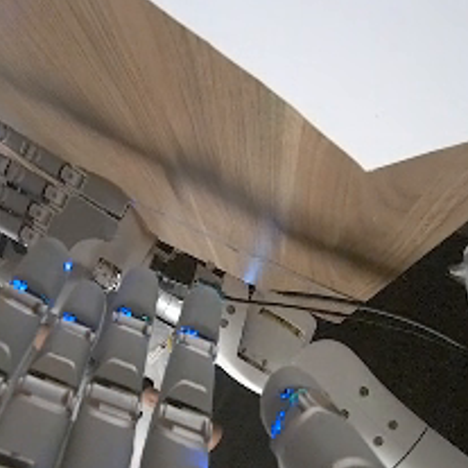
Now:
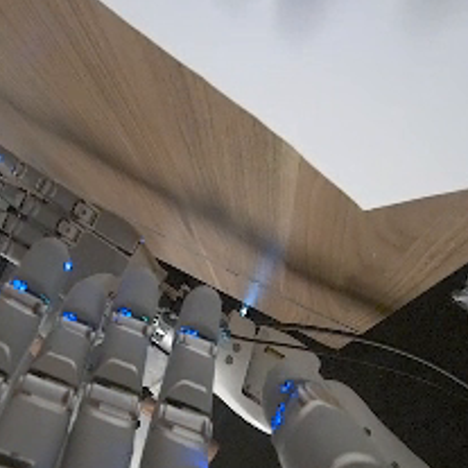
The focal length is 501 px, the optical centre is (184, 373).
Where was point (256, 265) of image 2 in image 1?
[257, 239]
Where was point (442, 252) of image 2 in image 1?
[441, 211]
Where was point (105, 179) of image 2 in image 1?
[104, 156]
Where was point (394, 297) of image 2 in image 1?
[396, 260]
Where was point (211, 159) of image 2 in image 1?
[213, 127]
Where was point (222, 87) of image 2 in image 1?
[226, 49]
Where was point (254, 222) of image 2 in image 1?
[255, 192]
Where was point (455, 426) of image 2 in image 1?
[454, 400]
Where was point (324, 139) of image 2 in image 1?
[327, 97]
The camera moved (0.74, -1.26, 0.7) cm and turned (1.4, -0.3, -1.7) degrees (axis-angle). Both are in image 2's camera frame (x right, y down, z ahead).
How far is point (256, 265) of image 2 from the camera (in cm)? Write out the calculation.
Same point in image 1: (257, 239)
Lens distortion: small, but non-square pixels can throw off triangulation
Depth by eye ≈ 55.3 cm
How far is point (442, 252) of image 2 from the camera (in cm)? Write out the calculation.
Same point in image 1: (441, 211)
Lens distortion: small, but non-square pixels can throw off triangulation
Depth by eye ≈ 30.0 cm
